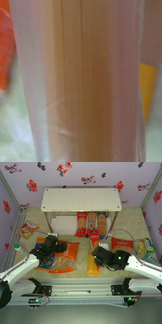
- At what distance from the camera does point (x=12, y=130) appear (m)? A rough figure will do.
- 0.27 meters
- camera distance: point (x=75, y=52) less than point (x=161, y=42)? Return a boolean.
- True
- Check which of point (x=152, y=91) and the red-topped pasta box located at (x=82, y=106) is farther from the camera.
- Point (x=152, y=91)
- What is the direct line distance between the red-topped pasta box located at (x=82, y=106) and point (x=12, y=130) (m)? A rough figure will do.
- 0.24 meters
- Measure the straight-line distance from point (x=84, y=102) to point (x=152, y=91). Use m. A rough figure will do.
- 0.20 meters
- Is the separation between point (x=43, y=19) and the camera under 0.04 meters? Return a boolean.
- False
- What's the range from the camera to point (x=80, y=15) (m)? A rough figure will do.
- 0.06 meters
